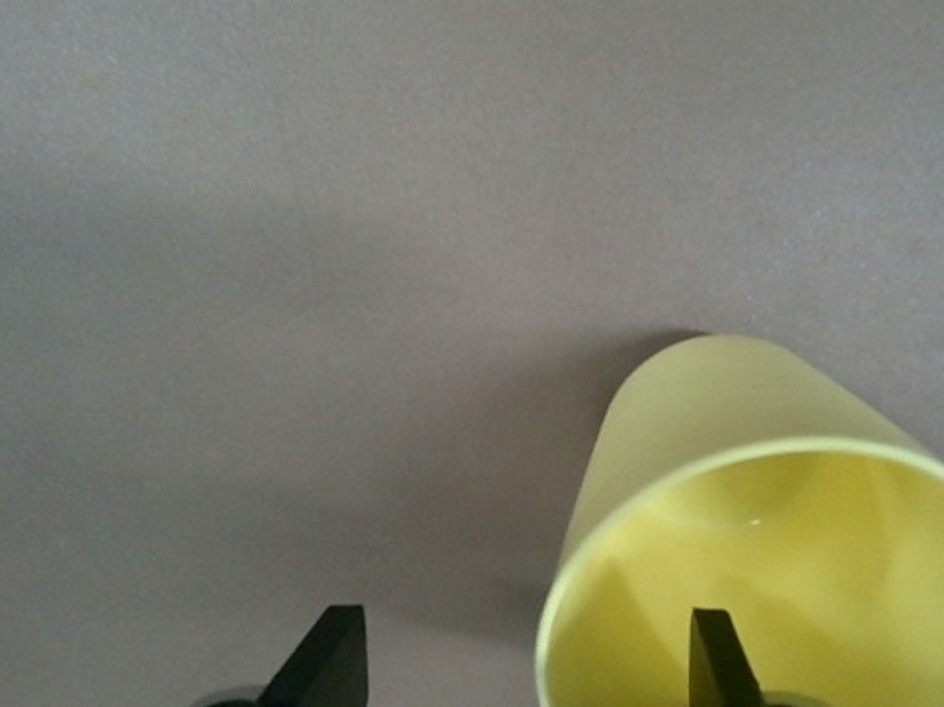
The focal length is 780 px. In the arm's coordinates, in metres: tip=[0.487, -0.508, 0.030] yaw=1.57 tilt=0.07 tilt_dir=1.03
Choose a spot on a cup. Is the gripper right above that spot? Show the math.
Cup: at (750, 491)
Where the gripper would land: (525, 611)
Error right in the image ≈ 0.051 m
Error up in the image ≈ 0.034 m
Image right, in the arm's axes = (cos(yaw), sin(yaw)) = (cos(1.57), sin(1.57)) = (0.001, 1.000)
Image up, in the arm's axes = (-sin(yaw), cos(yaw)) = (-1.000, 0.001)
Move = error right * image right + error up * image up = 0.051 * (0.001, 1.000) + 0.034 * (-1.000, 0.001) = (-0.034, 0.051) m
Target = tip + move = (0.487, -0.508) + (-0.034, 0.051) = (0.453, -0.457) m
Length of the move = sqrt((-0.034)^2 + 0.051^2) = 0.061 m
Lined up (within 0.02 m)? 0.061 >= 0.02, so no
